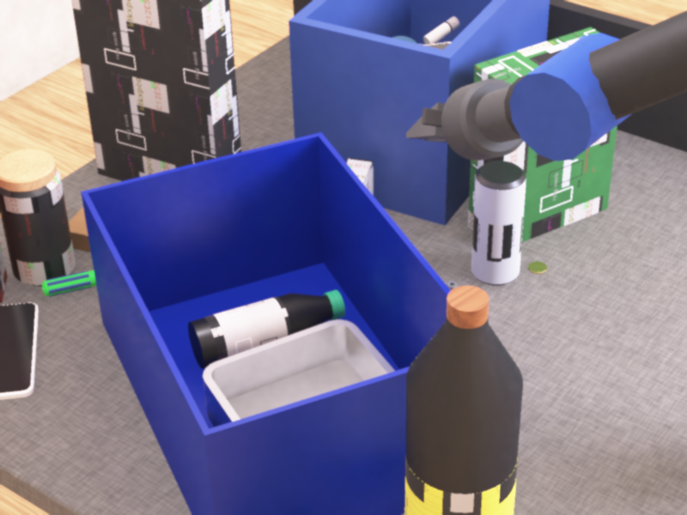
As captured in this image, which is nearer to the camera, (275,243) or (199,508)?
(199,508)

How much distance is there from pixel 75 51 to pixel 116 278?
232.0cm

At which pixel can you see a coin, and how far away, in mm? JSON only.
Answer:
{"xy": [538, 267], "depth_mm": 1513}

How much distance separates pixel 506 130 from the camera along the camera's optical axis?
1144 millimetres

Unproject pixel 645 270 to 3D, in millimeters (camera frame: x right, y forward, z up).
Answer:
(335, 1507, -15)

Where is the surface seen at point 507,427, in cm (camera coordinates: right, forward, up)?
(12.2, 100.9, -12.6)

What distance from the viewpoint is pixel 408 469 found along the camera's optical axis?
1064 mm

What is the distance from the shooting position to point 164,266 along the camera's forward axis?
1.439 meters

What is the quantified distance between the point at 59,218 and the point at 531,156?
0.517 meters

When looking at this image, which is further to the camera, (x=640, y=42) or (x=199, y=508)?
(x=199, y=508)

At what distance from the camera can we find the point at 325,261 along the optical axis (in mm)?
1519

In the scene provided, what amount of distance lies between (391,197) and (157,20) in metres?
0.340

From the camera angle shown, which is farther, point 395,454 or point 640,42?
point 395,454

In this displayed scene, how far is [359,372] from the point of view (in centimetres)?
136.8

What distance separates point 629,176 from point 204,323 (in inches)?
23.36

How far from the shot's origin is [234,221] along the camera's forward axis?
1.444 meters

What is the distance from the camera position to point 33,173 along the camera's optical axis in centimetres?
143.1

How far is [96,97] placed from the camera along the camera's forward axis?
5.291ft

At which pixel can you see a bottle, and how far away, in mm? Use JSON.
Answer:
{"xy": [260, 324], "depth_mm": 1374}
